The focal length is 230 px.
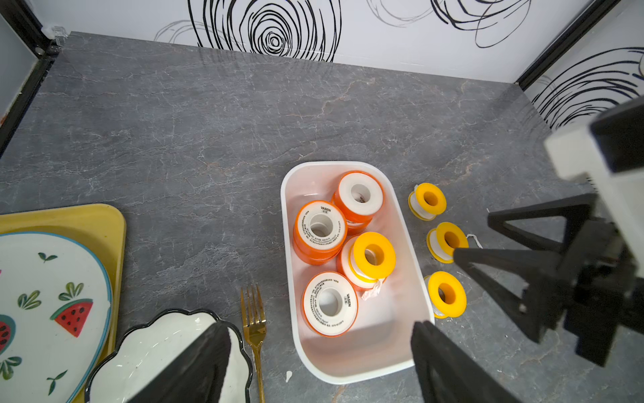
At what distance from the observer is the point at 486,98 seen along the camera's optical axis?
2.007 feet

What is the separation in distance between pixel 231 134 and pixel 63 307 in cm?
29.3

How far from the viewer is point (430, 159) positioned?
18.41 inches

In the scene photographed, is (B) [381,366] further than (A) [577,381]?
No

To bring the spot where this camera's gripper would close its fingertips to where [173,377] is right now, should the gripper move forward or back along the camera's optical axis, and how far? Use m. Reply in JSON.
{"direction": "back", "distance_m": 0.032}

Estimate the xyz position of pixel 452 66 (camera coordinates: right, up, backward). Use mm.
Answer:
(373, 358, -629)

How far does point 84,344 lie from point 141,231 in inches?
4.83

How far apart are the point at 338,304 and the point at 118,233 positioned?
0.29 meters

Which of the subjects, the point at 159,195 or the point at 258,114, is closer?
the point at 159,195

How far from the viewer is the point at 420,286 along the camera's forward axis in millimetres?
274

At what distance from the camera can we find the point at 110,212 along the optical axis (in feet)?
0.95

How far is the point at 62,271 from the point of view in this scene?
0.25 m

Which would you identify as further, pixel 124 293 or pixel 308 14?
pixel 308 14

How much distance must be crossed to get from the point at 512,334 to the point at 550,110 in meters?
0.67

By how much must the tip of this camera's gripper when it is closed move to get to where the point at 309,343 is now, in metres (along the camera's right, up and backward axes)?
(-0.013, -0.110, -0.181)

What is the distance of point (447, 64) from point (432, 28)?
0.12 metres

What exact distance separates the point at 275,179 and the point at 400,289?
0.801ft

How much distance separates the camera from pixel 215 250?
1.006ft

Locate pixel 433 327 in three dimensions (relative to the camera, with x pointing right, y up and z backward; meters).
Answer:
(0.043, -0.044, -0.085)

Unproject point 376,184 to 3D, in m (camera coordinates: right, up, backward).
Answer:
(0.086, 0.026, -0.341)

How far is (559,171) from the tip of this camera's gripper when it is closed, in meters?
0.18

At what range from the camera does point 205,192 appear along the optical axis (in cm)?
34.0

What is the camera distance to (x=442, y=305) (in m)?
0.31

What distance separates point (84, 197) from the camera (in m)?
0.30

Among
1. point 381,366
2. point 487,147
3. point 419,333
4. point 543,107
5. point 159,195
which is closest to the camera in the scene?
point 419,333

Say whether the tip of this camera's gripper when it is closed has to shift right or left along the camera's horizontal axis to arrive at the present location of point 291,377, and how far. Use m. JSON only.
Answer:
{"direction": "left", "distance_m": 0.033}

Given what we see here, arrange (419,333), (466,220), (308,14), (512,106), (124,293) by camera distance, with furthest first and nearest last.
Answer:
1. (512,106)
2. (308,14)
3. (466,220)
4. (124,293)
5. (419,333)
